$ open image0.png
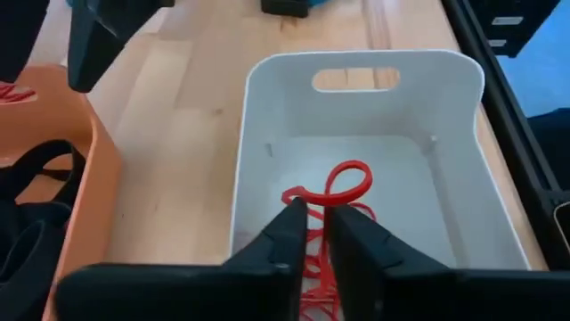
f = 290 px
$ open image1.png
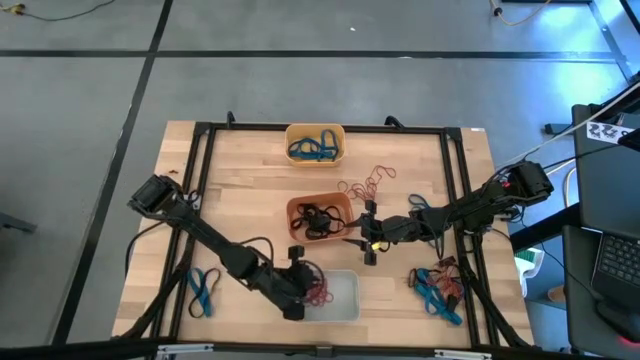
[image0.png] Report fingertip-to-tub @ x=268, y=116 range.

~4.2 in

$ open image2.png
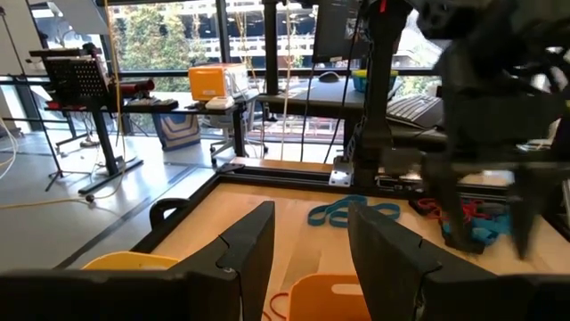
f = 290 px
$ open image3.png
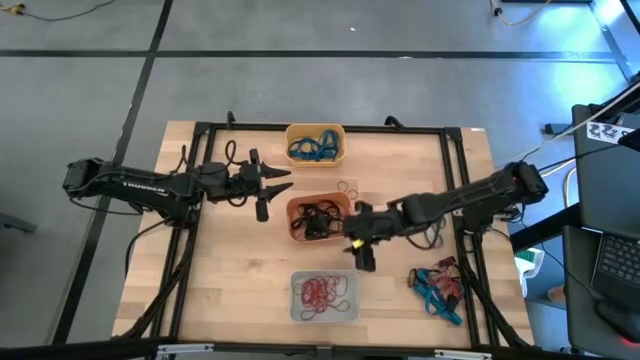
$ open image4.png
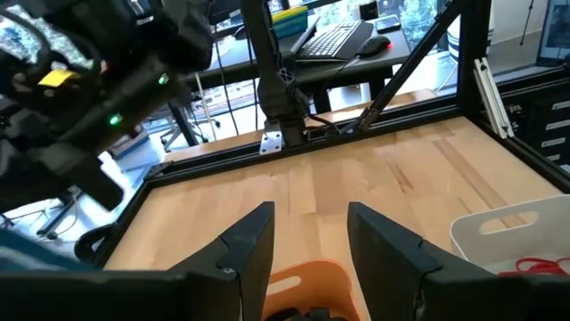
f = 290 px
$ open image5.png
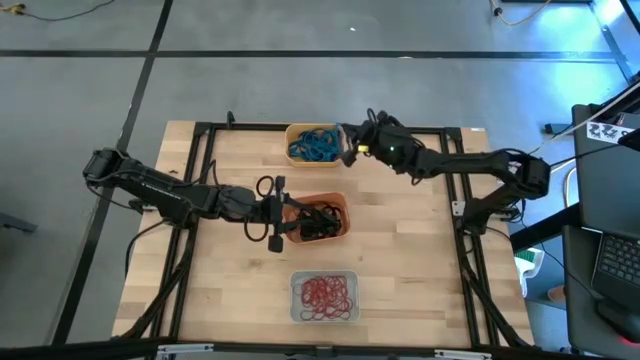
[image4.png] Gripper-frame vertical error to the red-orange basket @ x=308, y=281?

6.4 in down

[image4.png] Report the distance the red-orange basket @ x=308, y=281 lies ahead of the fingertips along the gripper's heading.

~5.7 in

